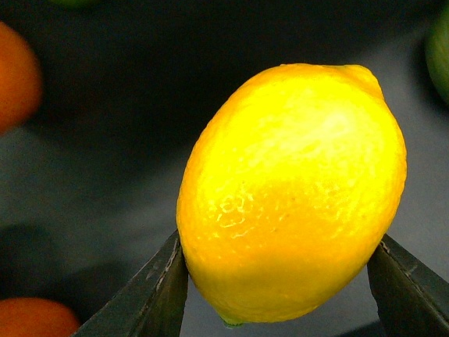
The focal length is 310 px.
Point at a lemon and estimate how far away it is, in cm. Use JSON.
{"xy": [292, 186], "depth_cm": 7.0}
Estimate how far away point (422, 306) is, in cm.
6.9
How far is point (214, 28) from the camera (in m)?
0.25
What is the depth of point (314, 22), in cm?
23.4
